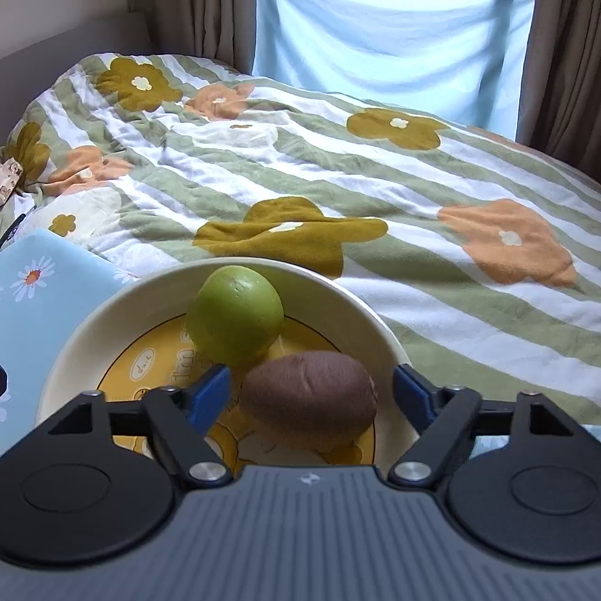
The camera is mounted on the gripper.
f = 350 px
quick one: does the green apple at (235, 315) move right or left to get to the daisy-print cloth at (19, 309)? Left
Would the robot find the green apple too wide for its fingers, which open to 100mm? No
